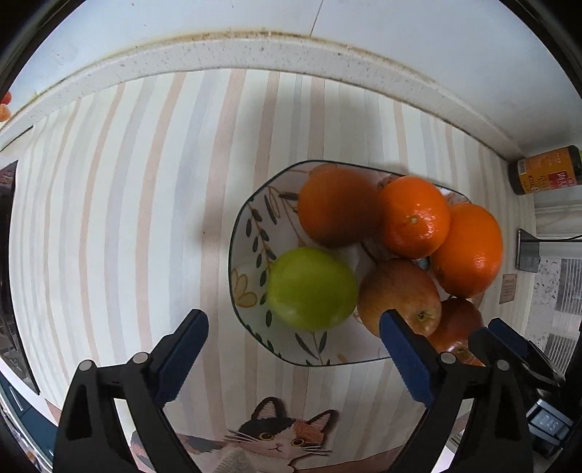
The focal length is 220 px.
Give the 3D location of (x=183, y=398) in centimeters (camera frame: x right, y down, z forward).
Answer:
(-10.7, 14.9, 16.3)

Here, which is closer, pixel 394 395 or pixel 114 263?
pixel 114 263

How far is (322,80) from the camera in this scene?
181mm

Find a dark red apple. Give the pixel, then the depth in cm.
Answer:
(457, 324), 12.6 cm

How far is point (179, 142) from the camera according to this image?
0.532ft

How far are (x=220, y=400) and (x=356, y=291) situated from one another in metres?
0.16

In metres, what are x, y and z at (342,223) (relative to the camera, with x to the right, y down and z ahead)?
(0.029, -0.014, 0.126)

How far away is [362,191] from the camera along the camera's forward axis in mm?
124

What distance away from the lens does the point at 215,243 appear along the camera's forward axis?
16.9 centimetres

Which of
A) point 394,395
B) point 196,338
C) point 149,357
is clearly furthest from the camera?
point 394,395

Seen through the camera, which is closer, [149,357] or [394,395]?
[149,357]

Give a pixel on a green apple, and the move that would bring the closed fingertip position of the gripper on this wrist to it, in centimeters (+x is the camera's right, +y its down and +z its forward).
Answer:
[313, 289], offset (1.2, -1.1, -0.9)

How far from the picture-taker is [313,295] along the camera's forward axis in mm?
121

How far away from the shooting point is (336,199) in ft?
0.40

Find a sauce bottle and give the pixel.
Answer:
(542,175)

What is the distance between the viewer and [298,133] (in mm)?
179

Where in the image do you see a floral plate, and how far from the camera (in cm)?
(247, 291), 15.2 cm

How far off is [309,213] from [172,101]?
0.18m

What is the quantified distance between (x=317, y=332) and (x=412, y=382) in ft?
0.35

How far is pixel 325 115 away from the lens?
0.599ft

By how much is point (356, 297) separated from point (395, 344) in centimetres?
4.7
